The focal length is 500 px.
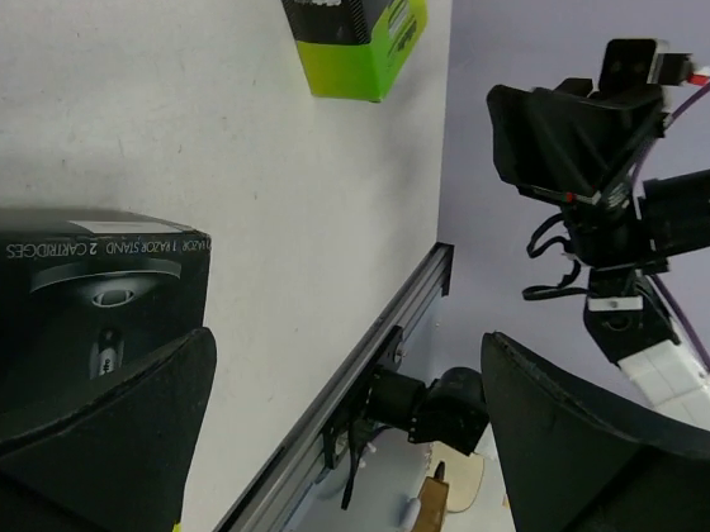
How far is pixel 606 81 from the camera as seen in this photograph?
1.257ft

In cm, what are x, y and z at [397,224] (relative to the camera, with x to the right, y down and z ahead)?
(5.0, -4.7, 58.0)

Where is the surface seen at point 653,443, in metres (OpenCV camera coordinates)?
(0.041, 0.024, 0.065)

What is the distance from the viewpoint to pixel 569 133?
31.3 cm

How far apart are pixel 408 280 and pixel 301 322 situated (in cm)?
29.6

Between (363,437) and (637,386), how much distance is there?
309 mm

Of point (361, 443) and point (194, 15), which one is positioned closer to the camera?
point (194, 15)

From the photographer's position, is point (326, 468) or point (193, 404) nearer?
point (193, 404)

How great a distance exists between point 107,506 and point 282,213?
27.8 cm

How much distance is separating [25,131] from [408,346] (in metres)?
0.592

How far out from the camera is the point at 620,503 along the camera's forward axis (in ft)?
0.218

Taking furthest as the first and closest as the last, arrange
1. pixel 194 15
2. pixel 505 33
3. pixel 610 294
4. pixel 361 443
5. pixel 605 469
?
pixel 505 33 → pixel 361 443 → pixel 610 294 → pixel 194 15 → pixel 605 469

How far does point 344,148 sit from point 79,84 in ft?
0.787

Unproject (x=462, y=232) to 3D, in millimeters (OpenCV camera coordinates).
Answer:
(171, -53, 795)

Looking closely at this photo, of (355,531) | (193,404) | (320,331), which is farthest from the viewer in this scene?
(355,531)

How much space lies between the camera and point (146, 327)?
0.188 m

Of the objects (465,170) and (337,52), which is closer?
(337,52)

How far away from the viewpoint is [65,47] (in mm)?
194

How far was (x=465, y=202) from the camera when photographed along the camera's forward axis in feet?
2.515

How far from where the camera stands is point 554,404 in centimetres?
9.0

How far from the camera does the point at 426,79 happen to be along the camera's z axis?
56.4cm

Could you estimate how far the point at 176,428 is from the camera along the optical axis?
0.119 m

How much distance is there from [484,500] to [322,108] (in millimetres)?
2025
